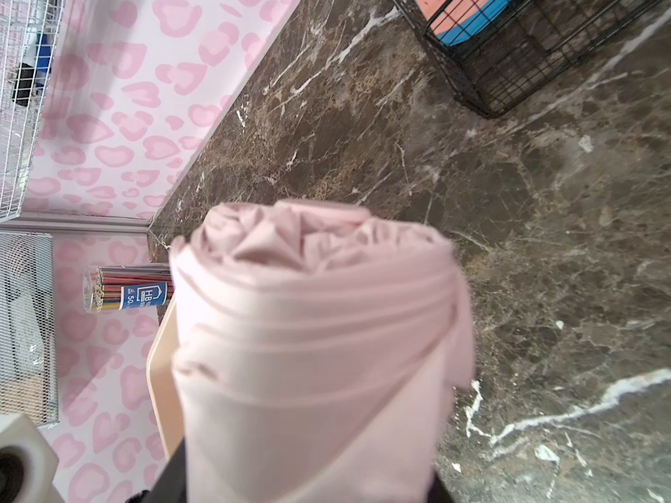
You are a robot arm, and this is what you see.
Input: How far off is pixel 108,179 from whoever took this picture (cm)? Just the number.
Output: 65.2
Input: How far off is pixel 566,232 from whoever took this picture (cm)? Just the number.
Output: 27.2
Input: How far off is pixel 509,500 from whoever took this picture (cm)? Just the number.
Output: 29.7
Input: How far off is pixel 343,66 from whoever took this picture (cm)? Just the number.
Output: 39.7
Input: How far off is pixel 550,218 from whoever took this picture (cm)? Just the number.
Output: 27.8
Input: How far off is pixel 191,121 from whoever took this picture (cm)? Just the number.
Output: 60.0
